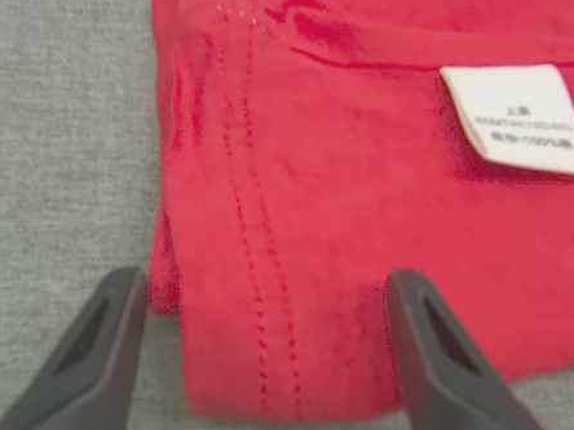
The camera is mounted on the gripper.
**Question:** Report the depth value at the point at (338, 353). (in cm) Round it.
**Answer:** Maybe 11 centimetres.

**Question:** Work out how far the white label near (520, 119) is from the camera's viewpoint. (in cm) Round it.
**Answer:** Roughly 14 centimetres from the viewpoint.

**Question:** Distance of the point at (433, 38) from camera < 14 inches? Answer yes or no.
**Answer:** yes

